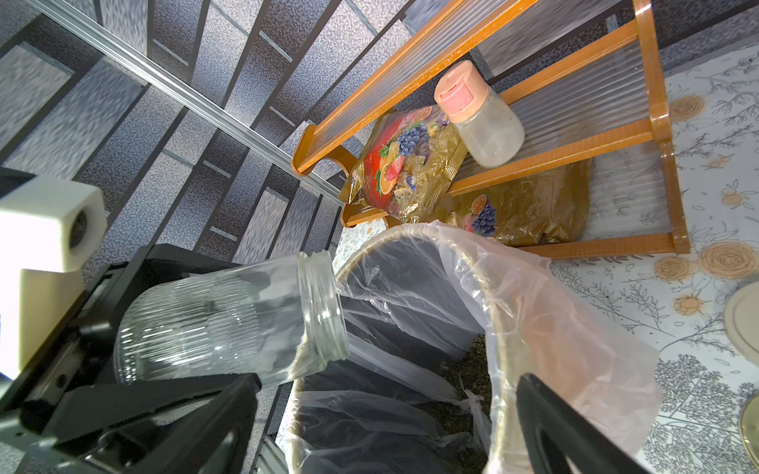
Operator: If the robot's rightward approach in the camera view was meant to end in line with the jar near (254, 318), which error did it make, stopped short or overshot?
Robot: Overshot
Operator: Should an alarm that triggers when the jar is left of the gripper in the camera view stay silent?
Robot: No
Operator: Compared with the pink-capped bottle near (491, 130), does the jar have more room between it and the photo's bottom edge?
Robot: No
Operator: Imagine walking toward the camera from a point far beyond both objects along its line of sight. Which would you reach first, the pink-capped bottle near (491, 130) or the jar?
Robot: The pink-capped bottle
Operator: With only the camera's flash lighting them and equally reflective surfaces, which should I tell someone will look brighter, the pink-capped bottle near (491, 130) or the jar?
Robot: The jar
